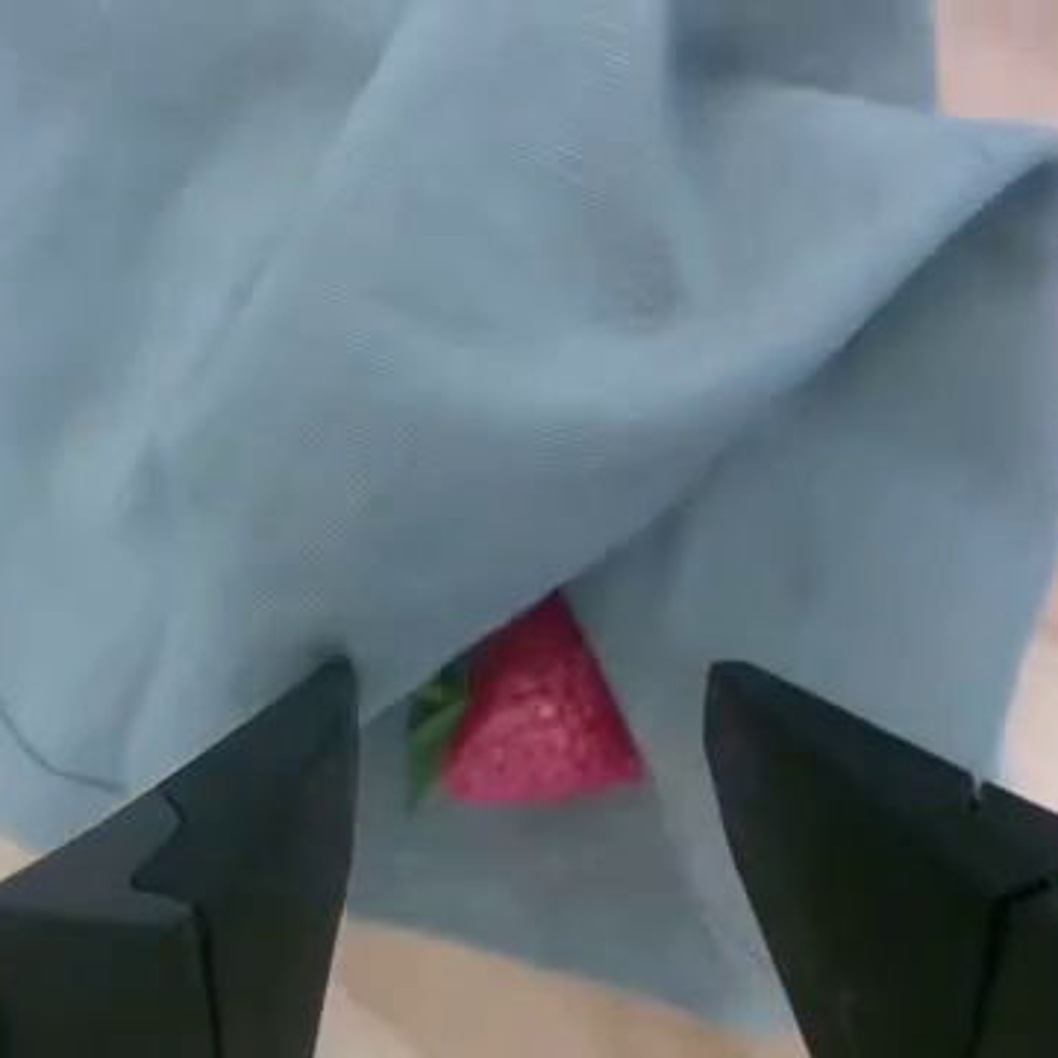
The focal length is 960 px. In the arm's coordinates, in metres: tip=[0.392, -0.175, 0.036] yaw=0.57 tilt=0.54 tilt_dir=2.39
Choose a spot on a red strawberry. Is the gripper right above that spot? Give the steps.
Red strawberry: at (527, 709)
Going straight down, the gripper lands at: (543, 698)
Offset right in the image ≈ -0.002 m
Offset up in the image ≈ -0.001 m
Image right, in the arm's axes = (cos(yaw), sin(yaw)) = (cos(0.57), sin(0.57)) = (0.842, 0.540)
Image up, in the arm's axes = (-sin(yaw), cos(yaw)) = (-0.540, 0.842)
Move = offset right × image right + offset up × image up = -0.002 × (0.842, 0.540) + (-0.001) × (-0.540, 0.842) = (-0.001, -0.002) m
Goal = tip + move = (0.392, -0.175) + (-0.001, -0.002) = (0.391, -0.177) m
Distance to move = √((-0.001)² + (-0.002)²) = 0.002 m
Lined up (within 0.02 m)? 0.002 < 0.02, so yes
